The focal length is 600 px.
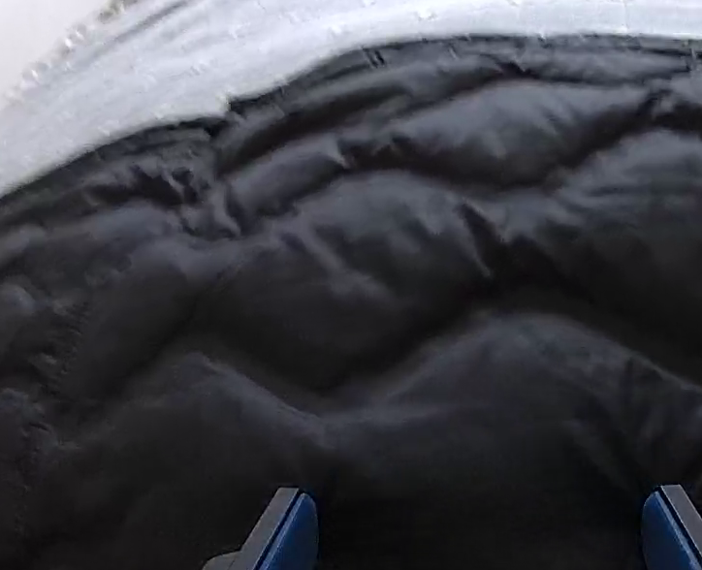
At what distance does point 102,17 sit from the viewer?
3.194 ft

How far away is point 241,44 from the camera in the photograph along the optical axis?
566 mm

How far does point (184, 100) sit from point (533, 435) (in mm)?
485

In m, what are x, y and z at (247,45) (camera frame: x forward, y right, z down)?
(0.557, -0.111, -0.238)

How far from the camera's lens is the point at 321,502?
0.401 ft

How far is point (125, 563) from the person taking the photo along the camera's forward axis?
5.11 inches

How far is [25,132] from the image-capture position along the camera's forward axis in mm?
713

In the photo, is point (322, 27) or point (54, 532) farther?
point (322, 27)

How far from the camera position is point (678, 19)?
329mm

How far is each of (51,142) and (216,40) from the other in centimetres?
22.3

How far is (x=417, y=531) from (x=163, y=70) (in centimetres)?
62.4

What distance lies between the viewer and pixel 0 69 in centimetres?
135.5

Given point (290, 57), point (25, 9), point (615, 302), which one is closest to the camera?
point (615, 302)

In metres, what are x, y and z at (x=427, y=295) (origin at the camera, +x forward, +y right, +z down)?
(0.149, 0.019, 0.003)

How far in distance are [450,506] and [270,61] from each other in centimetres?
46.6

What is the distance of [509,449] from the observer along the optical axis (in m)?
0.115

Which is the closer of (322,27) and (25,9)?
(322,27)

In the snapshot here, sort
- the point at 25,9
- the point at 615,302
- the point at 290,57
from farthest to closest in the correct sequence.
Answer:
the point at 25,9
the point at 290,57
the point at 615,302

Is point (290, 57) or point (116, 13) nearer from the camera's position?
point (290, 57)

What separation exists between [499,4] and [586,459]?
0.414 metres

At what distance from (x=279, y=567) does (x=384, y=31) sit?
43.7 cm

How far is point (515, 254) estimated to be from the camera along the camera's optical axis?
5.79 inches

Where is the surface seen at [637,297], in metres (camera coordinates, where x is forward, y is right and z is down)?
(0.131, 0.068, 0.002)
